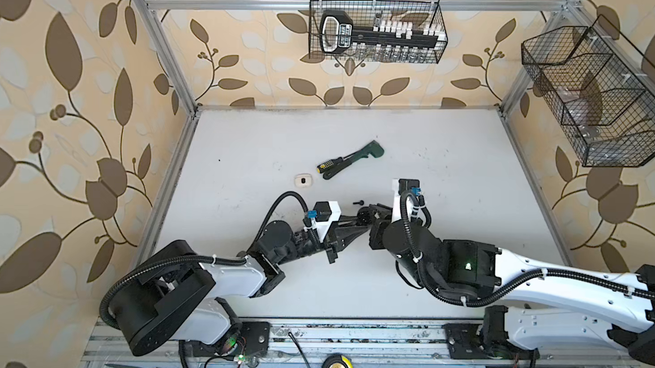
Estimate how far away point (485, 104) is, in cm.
125.4
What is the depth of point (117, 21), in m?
0.854
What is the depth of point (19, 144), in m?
0.601
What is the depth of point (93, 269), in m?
0.763
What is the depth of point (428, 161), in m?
1.079
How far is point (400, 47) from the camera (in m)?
0.878
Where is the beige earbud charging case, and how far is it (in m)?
(301, 180), 1.003 m
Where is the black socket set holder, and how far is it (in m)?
(338, 33), 0.849 m
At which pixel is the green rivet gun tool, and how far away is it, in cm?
(329, 168), 103.8 cm
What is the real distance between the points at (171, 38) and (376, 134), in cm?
73.5
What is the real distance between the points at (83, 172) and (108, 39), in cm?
33.1
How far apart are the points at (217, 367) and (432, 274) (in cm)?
56.5
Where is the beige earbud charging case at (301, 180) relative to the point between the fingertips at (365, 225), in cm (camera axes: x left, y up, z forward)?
16.4, 6.5, 27.6
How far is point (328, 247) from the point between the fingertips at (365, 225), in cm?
10.2
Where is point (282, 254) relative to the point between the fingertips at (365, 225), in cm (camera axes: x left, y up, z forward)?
17.2, -3.9, -7.6
